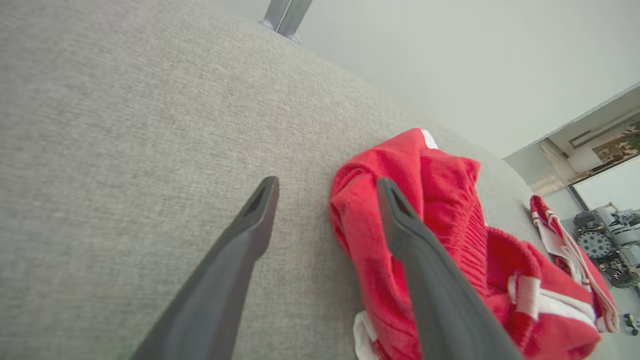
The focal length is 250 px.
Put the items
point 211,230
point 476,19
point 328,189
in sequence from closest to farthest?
point 211,230, point 328,189, point 476,19

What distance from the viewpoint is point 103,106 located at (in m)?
0.116

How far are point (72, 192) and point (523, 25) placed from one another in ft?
2.658

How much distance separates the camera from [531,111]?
760 mm

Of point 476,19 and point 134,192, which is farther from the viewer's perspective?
point 476,19

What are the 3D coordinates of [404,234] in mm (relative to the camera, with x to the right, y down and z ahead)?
(27, 20, 77)

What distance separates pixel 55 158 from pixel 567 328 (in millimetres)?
255

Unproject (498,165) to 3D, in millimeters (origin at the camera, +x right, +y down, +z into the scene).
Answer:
(340, -10, 455)

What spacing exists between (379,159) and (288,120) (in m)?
0.074

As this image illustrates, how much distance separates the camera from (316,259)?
0.443 feet

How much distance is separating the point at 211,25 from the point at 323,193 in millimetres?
166

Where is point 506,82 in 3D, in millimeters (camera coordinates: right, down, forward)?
(526, -247, 670)

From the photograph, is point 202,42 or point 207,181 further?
point 202,42

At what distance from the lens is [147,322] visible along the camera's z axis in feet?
0.283

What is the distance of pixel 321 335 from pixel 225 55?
7.72 inches

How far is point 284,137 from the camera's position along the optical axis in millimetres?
170

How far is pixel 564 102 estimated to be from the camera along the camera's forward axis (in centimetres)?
73.7

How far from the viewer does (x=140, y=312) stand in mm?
87

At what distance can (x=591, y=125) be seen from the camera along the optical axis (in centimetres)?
328.6

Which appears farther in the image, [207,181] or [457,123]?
[457,123]

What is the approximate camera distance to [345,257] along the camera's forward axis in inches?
5.73

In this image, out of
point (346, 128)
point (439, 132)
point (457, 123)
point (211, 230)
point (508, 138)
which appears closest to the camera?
point (211, 230)

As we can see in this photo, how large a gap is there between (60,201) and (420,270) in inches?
5.20
